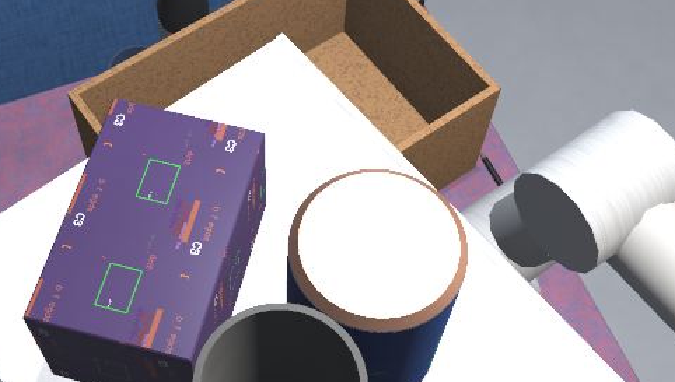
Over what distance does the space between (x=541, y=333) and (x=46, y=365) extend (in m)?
0.245

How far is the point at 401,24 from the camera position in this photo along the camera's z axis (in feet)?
4.066

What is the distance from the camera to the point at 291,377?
19.28 inches

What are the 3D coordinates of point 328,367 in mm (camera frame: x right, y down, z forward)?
(-4, 75, 456)

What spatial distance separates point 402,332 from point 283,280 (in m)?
0.131

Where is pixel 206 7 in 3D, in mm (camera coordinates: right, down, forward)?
(-150, -210, 1218)

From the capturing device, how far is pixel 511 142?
228.5 cm

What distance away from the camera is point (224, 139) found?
49.8 cm

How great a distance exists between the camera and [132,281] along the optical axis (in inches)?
18.16

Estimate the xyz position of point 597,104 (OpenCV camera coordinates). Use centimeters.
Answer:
(56.0, -18.8, 234.2)

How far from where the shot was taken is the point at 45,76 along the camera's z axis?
1.862m

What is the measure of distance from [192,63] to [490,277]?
72.6 centimetres

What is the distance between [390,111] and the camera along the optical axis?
4.348 ft

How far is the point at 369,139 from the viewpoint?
0.591 metres

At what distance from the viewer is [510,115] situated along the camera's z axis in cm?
231.7
